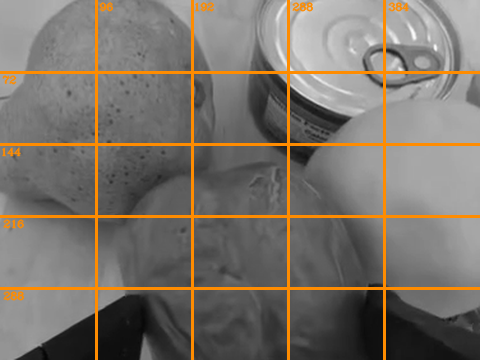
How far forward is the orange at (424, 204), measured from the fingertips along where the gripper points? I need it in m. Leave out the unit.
0.006
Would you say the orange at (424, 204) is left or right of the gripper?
right
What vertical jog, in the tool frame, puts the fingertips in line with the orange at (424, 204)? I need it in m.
up: 0.026
